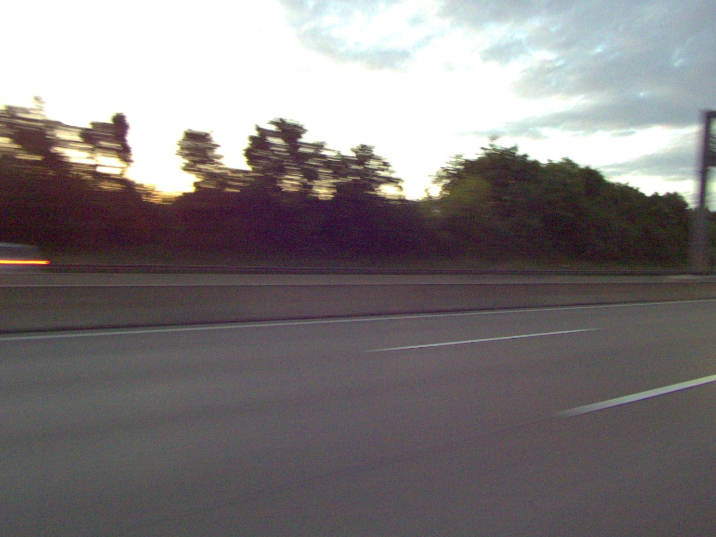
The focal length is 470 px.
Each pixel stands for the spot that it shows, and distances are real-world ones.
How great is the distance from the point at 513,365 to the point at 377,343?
248 centimetres

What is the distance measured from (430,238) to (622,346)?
138ft

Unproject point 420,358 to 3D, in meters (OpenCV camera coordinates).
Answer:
(0.95, 1.33, 7.33)

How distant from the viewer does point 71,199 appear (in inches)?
1203

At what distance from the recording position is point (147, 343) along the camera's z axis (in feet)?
25.5

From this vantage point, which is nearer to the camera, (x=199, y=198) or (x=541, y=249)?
(x=199, y=198)

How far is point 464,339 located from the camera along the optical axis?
368 inches

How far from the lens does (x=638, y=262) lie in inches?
2888

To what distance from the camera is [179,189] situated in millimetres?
38746

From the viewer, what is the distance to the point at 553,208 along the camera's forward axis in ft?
200

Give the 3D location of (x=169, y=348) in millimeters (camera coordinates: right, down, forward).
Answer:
(-3044, 1242, 7490)

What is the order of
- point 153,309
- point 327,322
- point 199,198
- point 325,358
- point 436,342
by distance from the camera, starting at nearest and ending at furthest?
1. point 325,358
2. point 436,342
3. point 153,309
4. point 327,322
5. point 199,198

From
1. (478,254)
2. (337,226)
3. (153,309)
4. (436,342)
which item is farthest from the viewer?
(478,254)

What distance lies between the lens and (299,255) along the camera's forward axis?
3984 centimetres

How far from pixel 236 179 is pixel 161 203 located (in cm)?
882

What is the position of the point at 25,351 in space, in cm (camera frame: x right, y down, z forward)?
(-501, 121, 688)

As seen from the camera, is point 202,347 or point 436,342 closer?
point 202,347

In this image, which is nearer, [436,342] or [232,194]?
[436,342]

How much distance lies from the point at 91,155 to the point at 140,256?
10493 millimetres

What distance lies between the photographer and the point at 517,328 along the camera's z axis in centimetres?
1129

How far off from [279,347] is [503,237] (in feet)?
173

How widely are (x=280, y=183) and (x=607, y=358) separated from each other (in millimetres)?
35512

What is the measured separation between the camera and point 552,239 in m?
64.0
